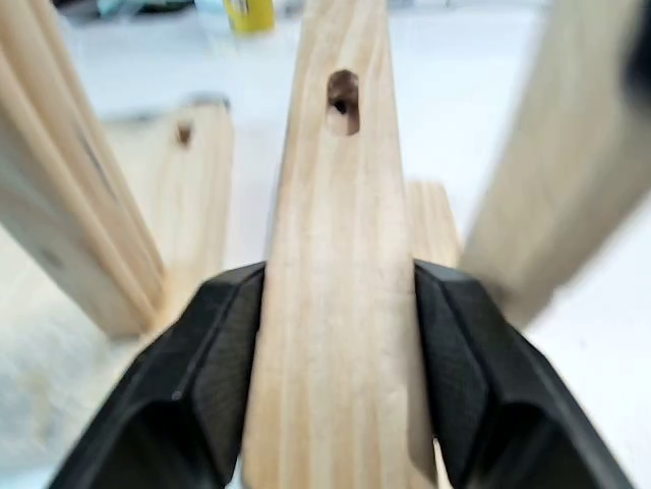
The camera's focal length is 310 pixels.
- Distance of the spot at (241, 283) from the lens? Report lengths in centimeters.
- 7.6 cm
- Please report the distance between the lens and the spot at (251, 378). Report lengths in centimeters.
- 7.5 cm
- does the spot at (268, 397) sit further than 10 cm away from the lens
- no
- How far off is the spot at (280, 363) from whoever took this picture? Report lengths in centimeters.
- 7.4 cm
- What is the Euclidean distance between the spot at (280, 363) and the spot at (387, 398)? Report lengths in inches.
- 1.0 in
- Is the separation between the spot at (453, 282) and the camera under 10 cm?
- yes
